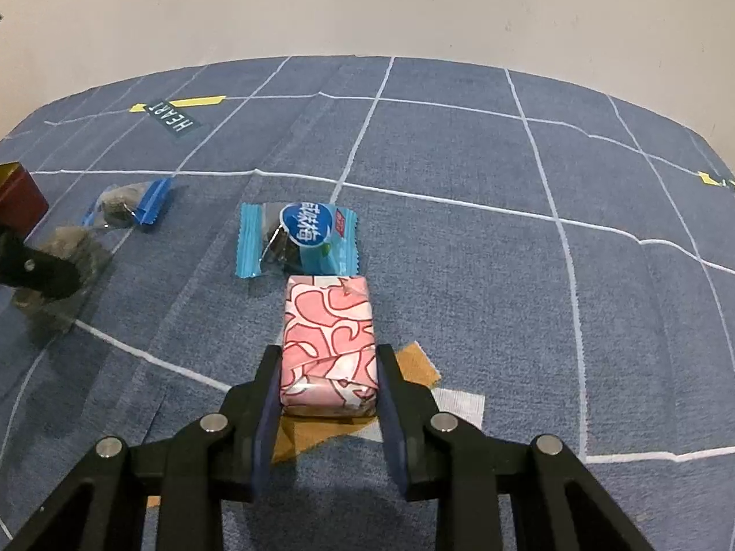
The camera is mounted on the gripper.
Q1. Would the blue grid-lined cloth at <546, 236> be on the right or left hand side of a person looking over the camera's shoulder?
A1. right

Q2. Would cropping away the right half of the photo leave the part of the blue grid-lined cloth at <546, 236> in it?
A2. no

